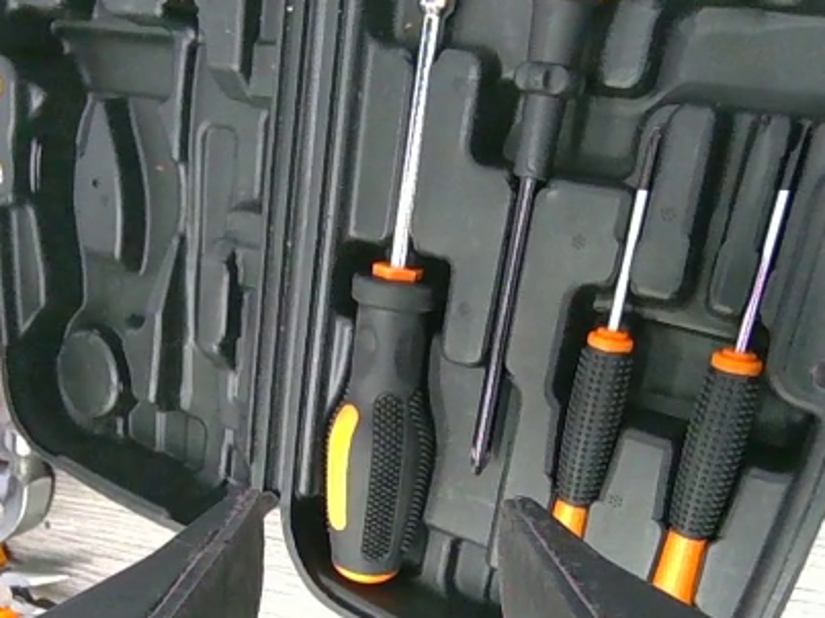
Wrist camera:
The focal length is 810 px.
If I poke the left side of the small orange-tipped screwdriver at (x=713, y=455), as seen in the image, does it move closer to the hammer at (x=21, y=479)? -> No.
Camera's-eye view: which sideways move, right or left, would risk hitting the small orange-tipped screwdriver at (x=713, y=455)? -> Right.
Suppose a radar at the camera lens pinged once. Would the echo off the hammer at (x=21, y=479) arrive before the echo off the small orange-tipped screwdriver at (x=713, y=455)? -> No.
